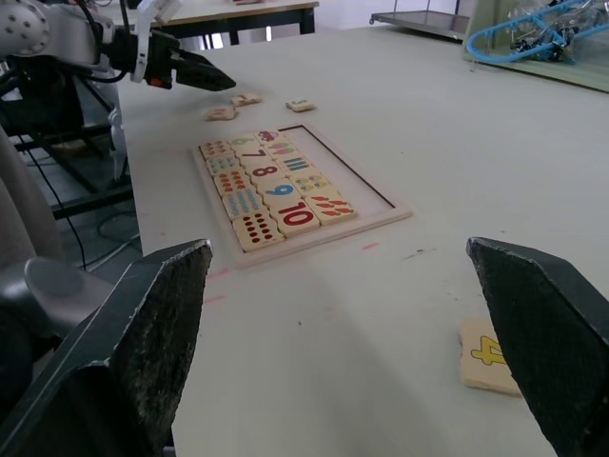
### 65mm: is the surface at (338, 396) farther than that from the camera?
Yes

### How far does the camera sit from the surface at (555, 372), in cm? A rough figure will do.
That's 7cm.

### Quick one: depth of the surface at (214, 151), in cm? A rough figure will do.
I'd estimate 36cm.

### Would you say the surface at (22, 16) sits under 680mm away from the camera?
Yes

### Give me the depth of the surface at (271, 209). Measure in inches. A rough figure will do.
Maybe 11in.

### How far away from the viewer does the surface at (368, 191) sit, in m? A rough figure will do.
Close to 0.29m.

